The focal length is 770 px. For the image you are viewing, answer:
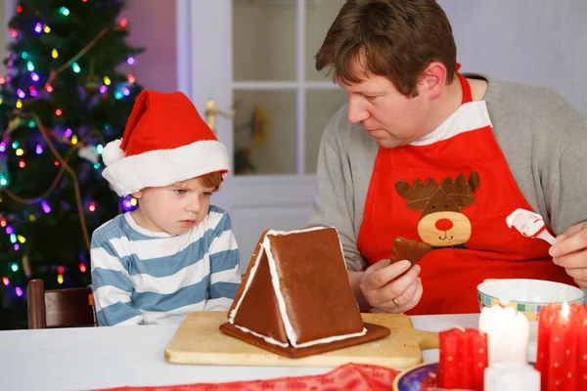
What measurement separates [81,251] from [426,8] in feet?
7.29

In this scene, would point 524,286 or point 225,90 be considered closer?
point 524,286

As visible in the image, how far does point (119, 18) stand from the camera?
3895 millimetres

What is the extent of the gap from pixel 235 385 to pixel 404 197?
28.6 inches

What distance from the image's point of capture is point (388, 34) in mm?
1503

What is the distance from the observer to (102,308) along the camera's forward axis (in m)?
1.58

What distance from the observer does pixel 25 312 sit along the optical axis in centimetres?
337

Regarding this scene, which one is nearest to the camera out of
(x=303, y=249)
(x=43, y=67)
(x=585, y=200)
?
(x=303, y=249)

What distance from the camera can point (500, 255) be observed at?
1.66 m

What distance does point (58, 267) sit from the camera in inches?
130

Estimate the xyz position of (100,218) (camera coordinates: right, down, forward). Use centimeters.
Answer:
(-83, 10, 333)

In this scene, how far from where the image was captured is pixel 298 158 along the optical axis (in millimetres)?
3482

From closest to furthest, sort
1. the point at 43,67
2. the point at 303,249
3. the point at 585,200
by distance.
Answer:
the point at 303,249
the point at 585,200
the point at 43,67

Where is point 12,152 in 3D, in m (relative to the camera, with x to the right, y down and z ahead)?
(-1.18, -0.18, 3.25)

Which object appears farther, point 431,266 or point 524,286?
point 431,266

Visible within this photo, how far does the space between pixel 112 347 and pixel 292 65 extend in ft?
7.77

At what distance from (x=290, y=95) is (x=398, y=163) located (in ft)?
5.93

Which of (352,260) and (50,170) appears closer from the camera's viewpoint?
(352,260)

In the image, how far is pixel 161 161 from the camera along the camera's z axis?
168 cm

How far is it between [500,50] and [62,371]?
223 centimetres

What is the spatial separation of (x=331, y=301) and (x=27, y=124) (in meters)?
2.39

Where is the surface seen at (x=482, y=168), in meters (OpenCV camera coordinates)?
(0.41, -0.06, 1.66)

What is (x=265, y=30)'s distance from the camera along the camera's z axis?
3400mm
